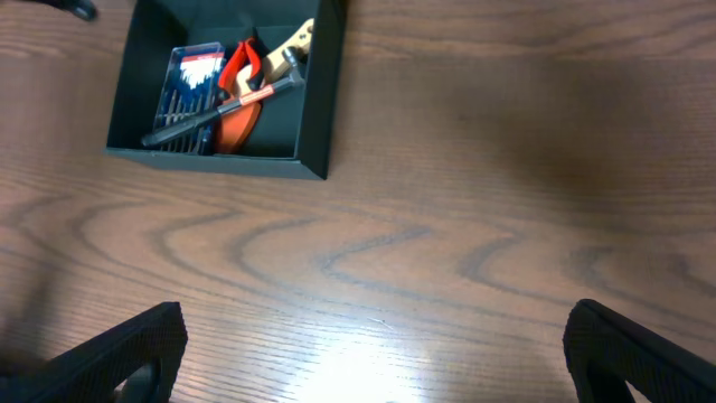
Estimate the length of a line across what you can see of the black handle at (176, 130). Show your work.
Physical size ~ 8.0 cm
Endpoints: (142, 143), (219, 114)
Size in the image = sqrt((219 - 142)**2 + (143 - 114)**2) = 82 px
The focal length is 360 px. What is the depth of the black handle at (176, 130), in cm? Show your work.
Distance = focal length * physical size / size in the image = 360 * 8.0 / 82 = 35.1 cm
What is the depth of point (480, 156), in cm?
34.8
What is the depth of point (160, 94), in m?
0.398
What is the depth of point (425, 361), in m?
0.324
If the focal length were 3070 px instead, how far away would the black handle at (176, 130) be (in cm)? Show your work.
Distance = focal length * physical size / size in the image = 3070 * 8.0 / 82 = 299.5 cm
